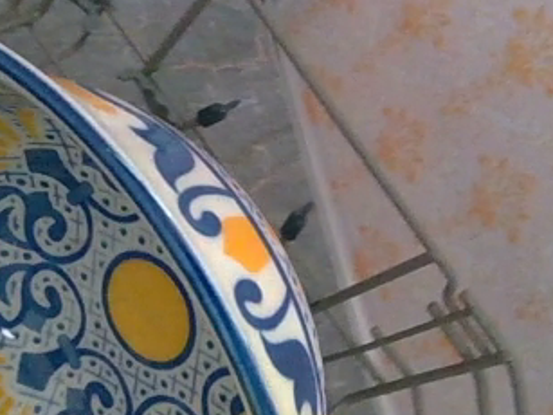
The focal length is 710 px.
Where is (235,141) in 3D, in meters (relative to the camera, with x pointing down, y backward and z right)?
(-0.044, -0.468, -0.027)

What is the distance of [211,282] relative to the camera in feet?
0.243

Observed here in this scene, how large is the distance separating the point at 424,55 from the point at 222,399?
1.297ft

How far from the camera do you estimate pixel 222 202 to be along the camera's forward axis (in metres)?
0.089

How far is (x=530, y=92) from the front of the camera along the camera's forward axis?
1.367ft

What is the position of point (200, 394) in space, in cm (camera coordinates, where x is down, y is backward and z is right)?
(3.5, -13.6, -1.4)

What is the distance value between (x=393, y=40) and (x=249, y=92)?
0.367 ft

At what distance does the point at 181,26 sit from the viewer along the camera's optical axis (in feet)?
1.048

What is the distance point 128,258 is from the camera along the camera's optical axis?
0.140m

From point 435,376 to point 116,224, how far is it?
8.96 inches

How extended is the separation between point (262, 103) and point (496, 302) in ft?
0.677

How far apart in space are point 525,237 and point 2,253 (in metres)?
0.346

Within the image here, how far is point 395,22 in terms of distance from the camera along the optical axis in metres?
0.503

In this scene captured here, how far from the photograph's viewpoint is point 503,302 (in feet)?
1.447

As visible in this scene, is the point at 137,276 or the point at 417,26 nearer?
the point at 137,276

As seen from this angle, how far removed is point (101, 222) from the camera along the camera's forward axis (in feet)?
0.459

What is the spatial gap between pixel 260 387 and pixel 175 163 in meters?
0.029

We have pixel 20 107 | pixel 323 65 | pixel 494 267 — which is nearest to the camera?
pixel 20 107

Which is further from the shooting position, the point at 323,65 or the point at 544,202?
the point at 323,65

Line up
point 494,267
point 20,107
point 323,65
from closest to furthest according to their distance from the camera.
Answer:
1. point 20,107
2. point 494,267
3. point 323,65

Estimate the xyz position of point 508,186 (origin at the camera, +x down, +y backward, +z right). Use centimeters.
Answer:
(-1.3, -43.4, 14.5)

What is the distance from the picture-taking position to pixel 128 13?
1.514 ft

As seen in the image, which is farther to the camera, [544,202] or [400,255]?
[400,255]
